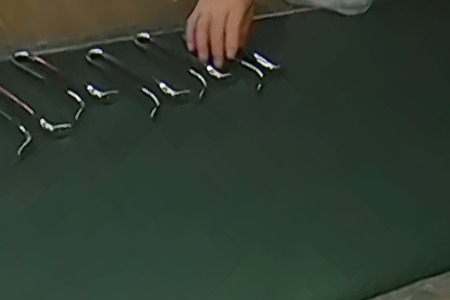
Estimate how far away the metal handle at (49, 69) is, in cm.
79.8
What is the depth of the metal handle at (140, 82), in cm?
81.2
